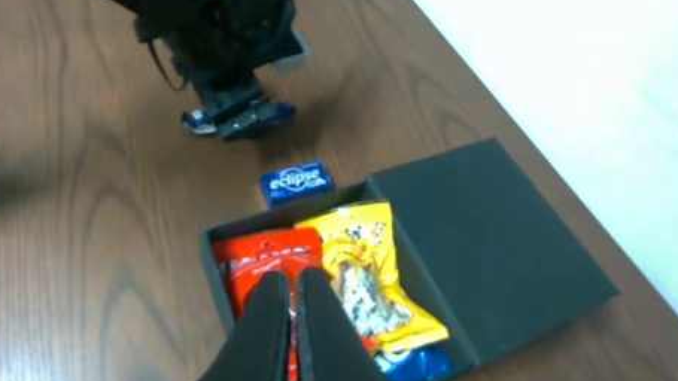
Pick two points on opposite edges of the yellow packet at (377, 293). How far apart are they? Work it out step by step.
Actual span: about 14.4 cm
Edge pixels: (339, 209), (403, 348)
Apparent span = sqrt((403 - 339)^2 + (348 - 209)^2) = 153 px
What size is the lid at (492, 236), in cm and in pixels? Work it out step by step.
Actual span: about 19.8 cm
Edge pixels: (444, 154), (548, 331)
Apparent span = sqrt((548 - 444)^2 + (331 - 154)^2) = 205 px
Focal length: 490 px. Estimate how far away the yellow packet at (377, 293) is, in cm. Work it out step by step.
Depth = focal length * actual span / apparent span = 490 * 14.4 / 153 = 46.1 cm
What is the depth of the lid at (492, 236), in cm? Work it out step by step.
Depth = focal length * actual span / apparent span = 490 * 19.8 / 205 = 47.3 cm
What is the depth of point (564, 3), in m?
0.640
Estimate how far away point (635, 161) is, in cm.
59.0
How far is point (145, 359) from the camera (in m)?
0.451
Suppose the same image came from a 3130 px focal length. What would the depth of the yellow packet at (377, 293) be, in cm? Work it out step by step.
Depth = focal length * actual span / apparent span = 3130 * 14.4 / 153 = 294.6 cm
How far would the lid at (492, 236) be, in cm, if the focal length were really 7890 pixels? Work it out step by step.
Depth = focal length * actual span / apparent span = 7890 * 19.8 / 205 = 762.1 cm
